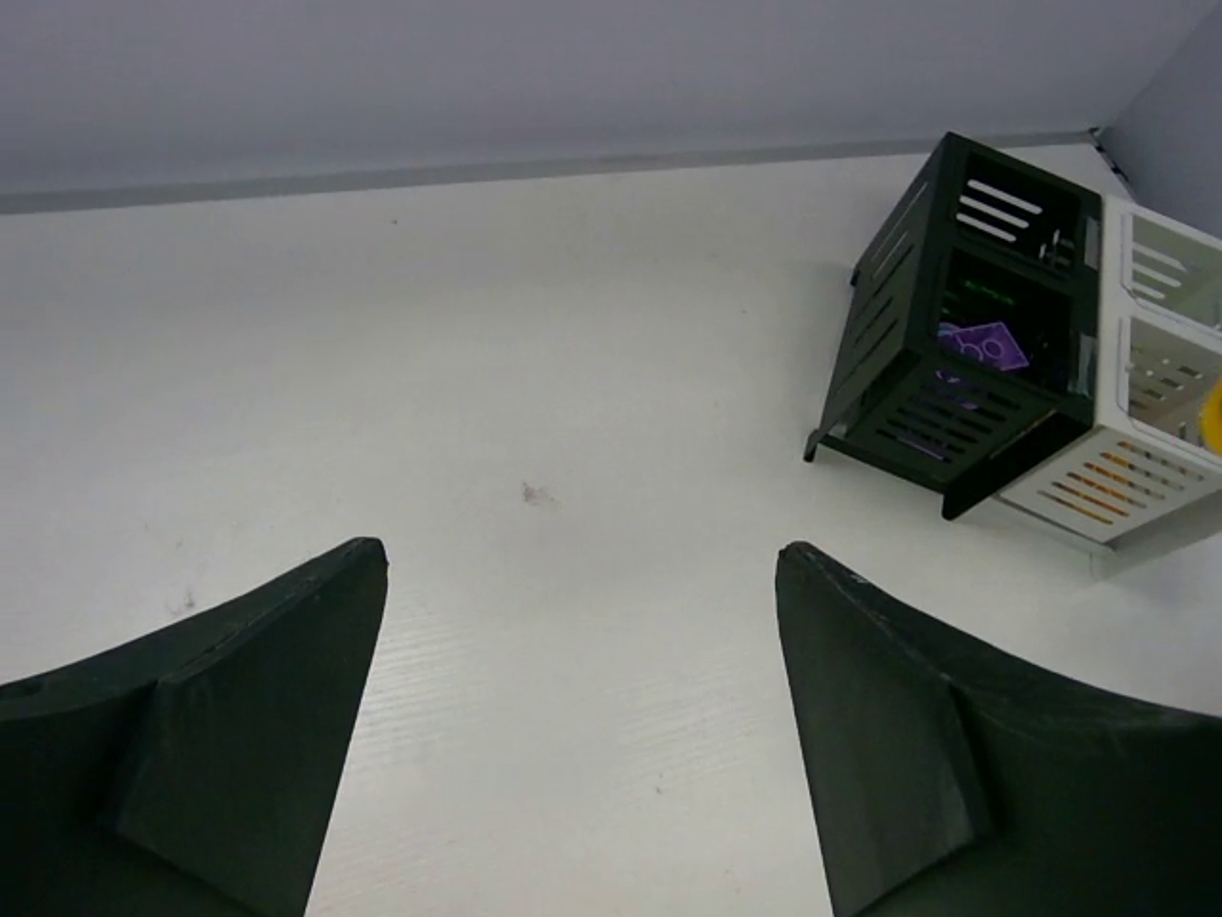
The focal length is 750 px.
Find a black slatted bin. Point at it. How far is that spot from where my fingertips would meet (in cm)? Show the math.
Where the fingertips would meet: pixel (575, 555), depth ≈ 14.9 cm
Black slatted bin: pixel (965, 362), depth ≈ 38.1 cm
Forward = object depth - fingertip depth = 38.1 - 14.9 = 23.2 cm
Right of the fingertips ≈ 19.1 cm
Down from the fingertips ≈ -7.3 cm
Straight-line distance = √(forward² + right² + down²) = √(23.2² + 19.1² + (-7.3)²) = 30.9 cm
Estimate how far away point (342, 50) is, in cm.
47.8
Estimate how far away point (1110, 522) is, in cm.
45.4
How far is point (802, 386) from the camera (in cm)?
51.9
